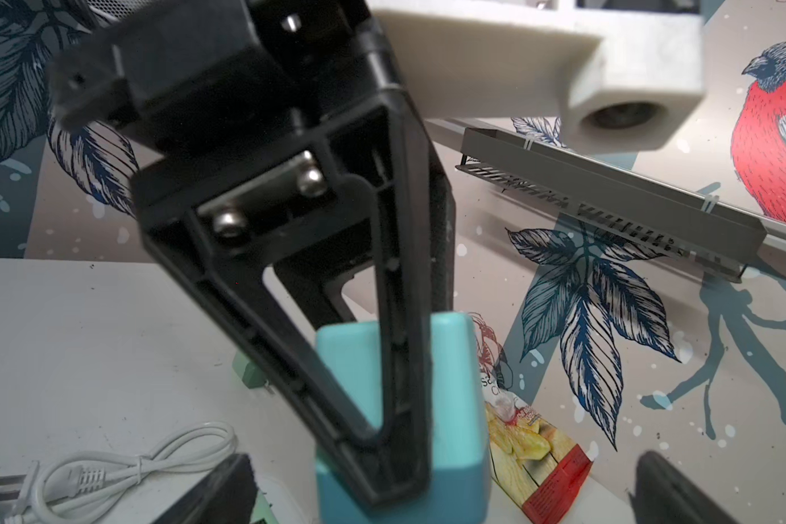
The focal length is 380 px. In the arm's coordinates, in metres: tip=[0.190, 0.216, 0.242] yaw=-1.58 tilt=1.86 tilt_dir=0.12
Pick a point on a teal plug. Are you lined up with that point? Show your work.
Teal plug: pixel (454, 389)
Spot straight below the gripper: (439, 470)
Offset right in the image ≈ -0.005 m, ignoring height (the point only appears right of the landing spot because of the viewpoint)
Offset up in the image ≈ 0.001 m
Image right, in the arm's axes = (cos(yaw), sin(yaw)) = (cos(-1.58), sin(-1.58)) = (-0.009, -1.000)
Image up, in the arm's axes = (-sin(yaw), cos(yaw)) = (1.000, -0.009)
Move = offset right * image right + offset up * image up = -0.005 * (-0.009, -1.000) + 0.001 * (1.000, -0.009) = (0.001, 0.005) m
Target = tip + move = (0.190, 0.216) + (0.001, 0.005) = (0.191, 0.221) m
Distance to move = sqrt(0.001^2 + 0.005^2) = 0.005 m
Lined up (within 0.02 m)? 0.005 < 0.02, so yes
